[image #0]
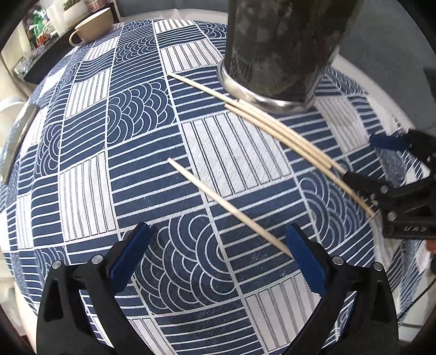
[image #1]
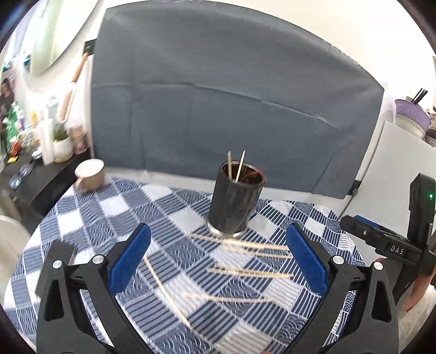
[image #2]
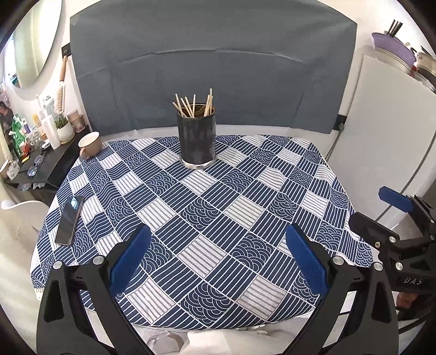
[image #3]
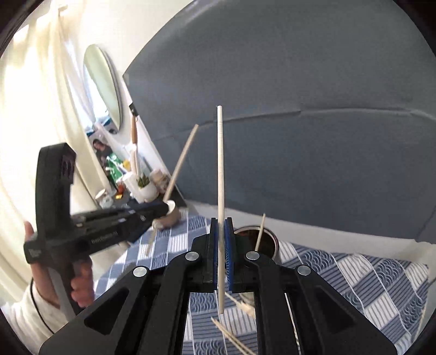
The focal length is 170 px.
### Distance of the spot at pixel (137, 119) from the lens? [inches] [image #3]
~24.9 inches

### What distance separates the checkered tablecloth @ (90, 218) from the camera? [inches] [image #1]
~13.2 inches

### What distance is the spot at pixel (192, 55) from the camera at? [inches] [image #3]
~11.6 inches

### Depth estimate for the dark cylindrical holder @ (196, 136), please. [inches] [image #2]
~16.5 inches

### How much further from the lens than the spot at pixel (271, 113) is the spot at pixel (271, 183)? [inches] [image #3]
~4.5 inches

